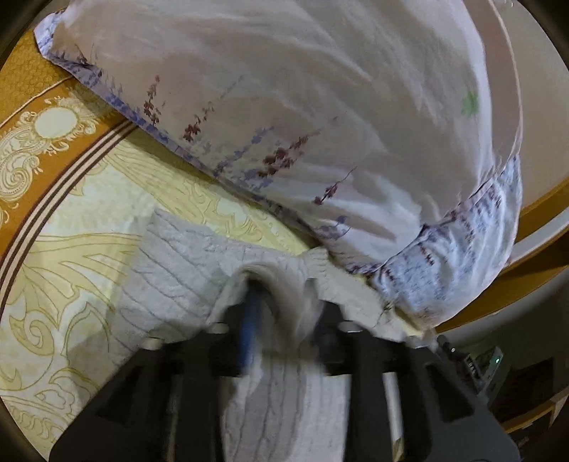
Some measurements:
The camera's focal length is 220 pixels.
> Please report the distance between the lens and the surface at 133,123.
13.9 centimeters
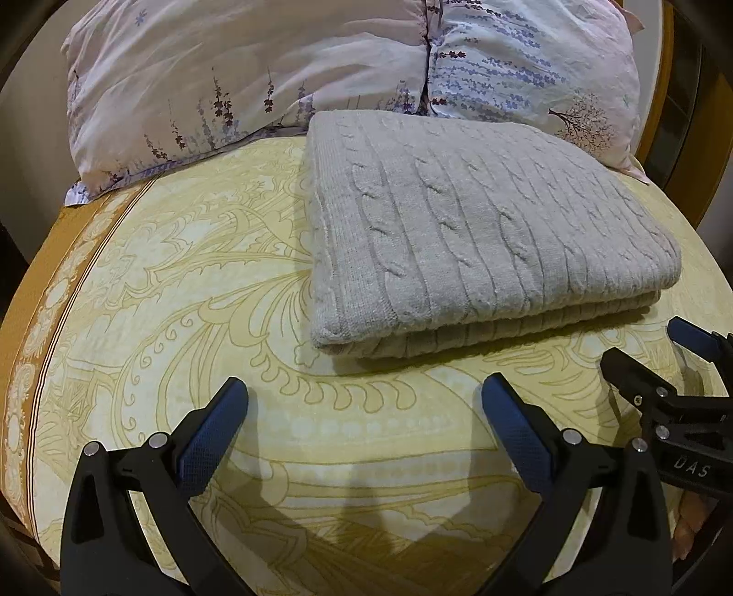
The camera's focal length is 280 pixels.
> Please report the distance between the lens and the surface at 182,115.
21.7 centimeters
